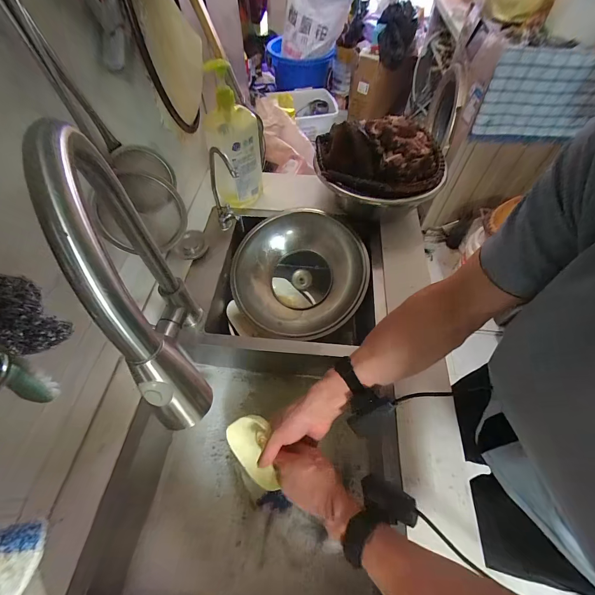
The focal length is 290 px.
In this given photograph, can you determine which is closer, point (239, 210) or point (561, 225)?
point (561, 225)

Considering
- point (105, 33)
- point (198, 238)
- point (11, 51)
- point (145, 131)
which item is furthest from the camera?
point (198, 238)

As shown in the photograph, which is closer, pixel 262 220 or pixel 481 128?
pixel 262 220

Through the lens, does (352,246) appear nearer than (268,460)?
No

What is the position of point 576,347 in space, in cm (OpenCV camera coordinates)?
(20.5, 3.7, 21.5)

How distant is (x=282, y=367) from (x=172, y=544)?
0.35 metres

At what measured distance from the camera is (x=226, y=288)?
0.72m

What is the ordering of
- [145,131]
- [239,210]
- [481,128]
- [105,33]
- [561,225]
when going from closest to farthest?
1. [561,225]
2. [105,33]
3. [145,131]
4. [239,210]
5. [481,128]

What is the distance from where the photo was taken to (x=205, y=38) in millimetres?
642

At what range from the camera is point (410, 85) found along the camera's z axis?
2.29 meters

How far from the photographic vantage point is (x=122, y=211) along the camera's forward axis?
361mm

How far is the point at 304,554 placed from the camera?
0.49 metres

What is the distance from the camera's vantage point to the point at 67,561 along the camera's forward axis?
0.36 metres

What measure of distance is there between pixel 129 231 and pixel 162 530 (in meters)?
0.50

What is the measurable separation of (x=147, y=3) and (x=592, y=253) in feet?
2.04

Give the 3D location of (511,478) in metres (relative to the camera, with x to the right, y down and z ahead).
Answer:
(0.281, 0.238, 0.387)

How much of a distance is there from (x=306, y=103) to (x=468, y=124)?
101.7cm

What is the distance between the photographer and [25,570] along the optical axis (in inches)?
7.10

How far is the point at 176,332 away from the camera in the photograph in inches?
19.89

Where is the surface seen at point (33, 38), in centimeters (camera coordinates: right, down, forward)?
(-27.9, -27.4, 30.9)

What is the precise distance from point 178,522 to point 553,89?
171.4 centimetres

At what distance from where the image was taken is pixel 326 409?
441 mm

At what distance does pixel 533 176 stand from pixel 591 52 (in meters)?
0.45
